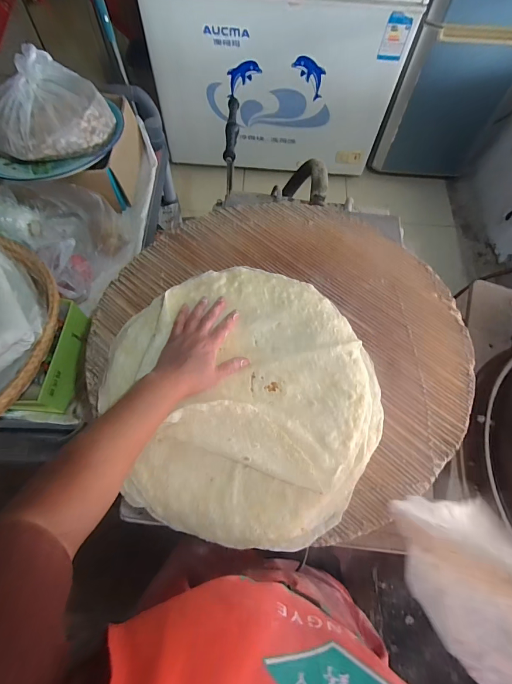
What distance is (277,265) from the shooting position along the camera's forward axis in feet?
2.196

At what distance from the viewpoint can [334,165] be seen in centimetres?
205.2

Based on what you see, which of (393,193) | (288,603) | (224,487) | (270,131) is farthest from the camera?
(393,193)

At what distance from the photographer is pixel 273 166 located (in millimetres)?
2051

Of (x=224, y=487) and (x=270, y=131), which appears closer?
(x=224, y=487)

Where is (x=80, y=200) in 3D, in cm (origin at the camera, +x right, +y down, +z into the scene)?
(-45.9, -37.0, 89.7)

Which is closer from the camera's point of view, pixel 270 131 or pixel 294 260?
pixel 294 260

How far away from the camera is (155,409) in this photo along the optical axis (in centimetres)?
44.1

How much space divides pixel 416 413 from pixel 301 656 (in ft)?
1.319

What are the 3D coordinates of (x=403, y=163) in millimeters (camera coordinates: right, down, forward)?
(872, -1051, 2021)

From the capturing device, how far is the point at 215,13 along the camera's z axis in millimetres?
1426

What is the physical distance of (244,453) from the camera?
0.485 metres

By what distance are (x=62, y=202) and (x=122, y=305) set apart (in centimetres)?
49.1

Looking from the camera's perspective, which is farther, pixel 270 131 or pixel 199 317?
pixel 270 131

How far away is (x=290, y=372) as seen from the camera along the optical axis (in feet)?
1.802

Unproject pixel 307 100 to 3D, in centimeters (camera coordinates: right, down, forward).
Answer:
(25.6, -119.2, 169.5)

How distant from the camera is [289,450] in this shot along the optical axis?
49.8 cm

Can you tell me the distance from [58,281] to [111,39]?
73.9 cm

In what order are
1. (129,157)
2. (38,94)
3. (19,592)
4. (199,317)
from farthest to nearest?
1. (129,157)
2. (38,94)
3. (199,317)
4. (19,592)

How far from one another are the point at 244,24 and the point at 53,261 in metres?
1.409

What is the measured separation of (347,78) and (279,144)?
460 mm

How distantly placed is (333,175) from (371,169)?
8.90 inches

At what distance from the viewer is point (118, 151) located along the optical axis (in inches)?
34.26
